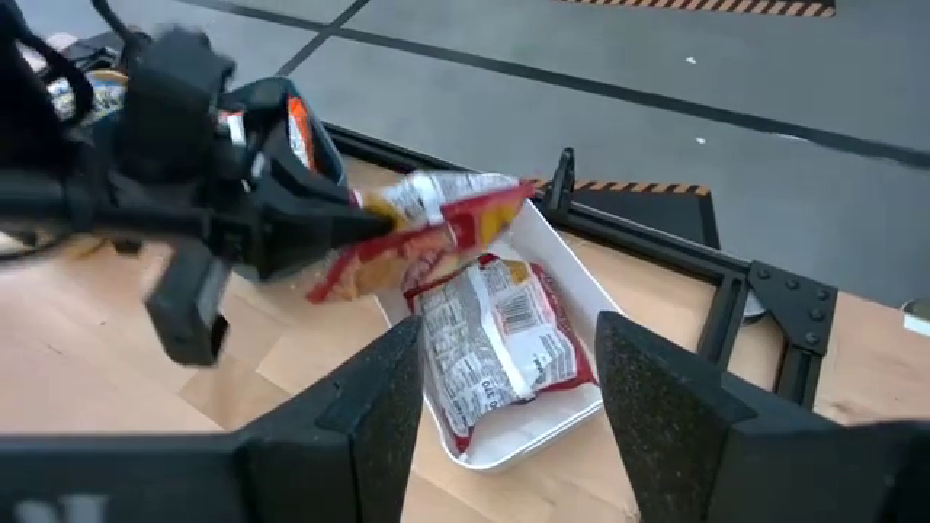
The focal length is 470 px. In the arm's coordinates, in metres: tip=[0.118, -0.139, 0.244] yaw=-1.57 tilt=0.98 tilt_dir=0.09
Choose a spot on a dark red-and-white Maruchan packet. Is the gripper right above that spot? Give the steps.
Dark red-and-white Maruchan packet: at (504, 355)
Where the gripper would land: (532, 505)
Error right in the image ≈ -0.011 m
Error up in the image ≈ 0.087 m
Image right, in the arm's axes = (cos(yaw), sin(yaw)) = (cos(-1.57), sin(-1.57)) = (0.001, -1.000)
Image up, in the arm's axes = (-sin(yaw), cos(yaw)) = (1.000, 0.001)
Move = error right × image right + error up × image up = -0.011 × (0.001, -1.000) + 0.087 × (1.000, 0.001) = (0.087, 0.011) m
Goal = tip + move = (0.118, -0.139) + (0.087, 0.011) = (0.205, -0.128) m
Distance to move = √(0.087² + 0.011²) = 0.088 m
Lined up (within 0.02 m)? 0.088 ≥ 0.02, so no
